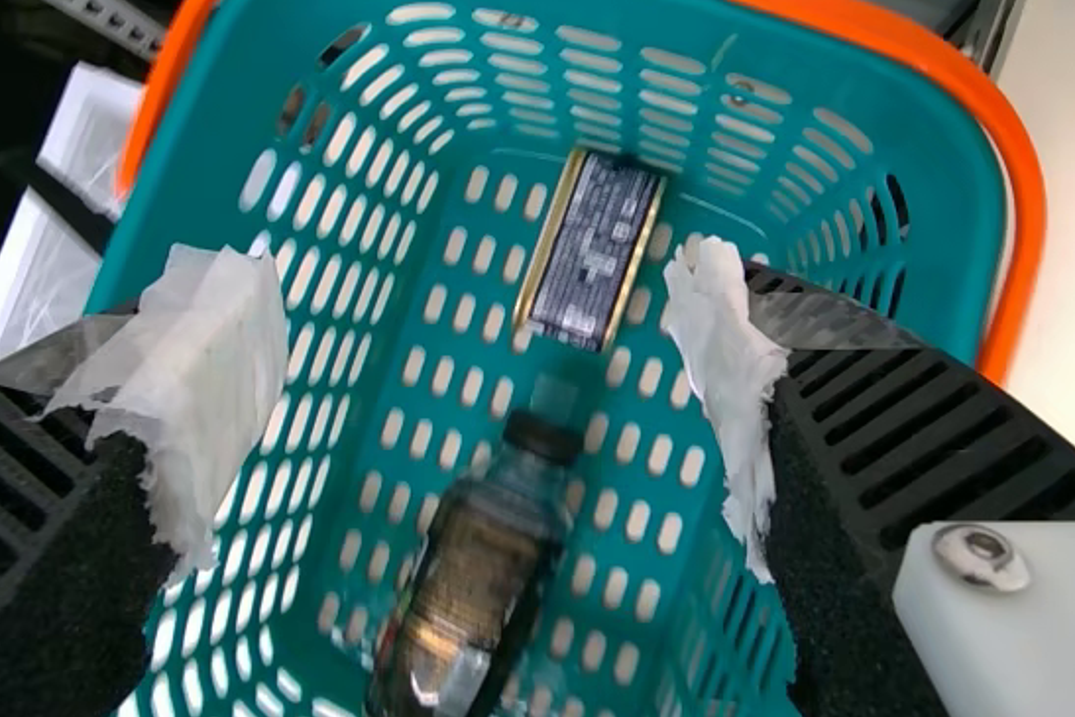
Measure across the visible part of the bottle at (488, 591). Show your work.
Actual size ≈ 6.2 cm
Endpoints: (416, 559), (535, 613)
Size in pixels = √((535 − 416)² + (613 − 559)²) = 131 px
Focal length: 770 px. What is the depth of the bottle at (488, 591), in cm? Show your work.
Distance from the camera = focal length × actual size / size in pixels = 770 × 6.2 / 131 = 36.4 cm
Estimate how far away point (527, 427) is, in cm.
38.0
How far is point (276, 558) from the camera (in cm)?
39.7
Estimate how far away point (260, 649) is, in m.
0.399
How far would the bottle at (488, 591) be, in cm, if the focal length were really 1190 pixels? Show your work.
Distance from the camera = focal length × actual size / size in pixels = 1190 × 6.2 / 131 = 56.3 cm
